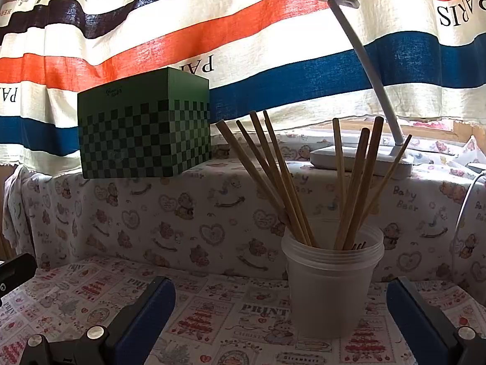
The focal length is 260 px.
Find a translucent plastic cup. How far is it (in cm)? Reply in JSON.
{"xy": [328, 283], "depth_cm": 19.9}
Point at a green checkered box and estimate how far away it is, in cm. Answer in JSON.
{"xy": [144, 125], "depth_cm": 26.2}
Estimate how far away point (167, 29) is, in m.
0.311
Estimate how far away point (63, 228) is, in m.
0.359
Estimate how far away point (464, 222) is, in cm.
27.5
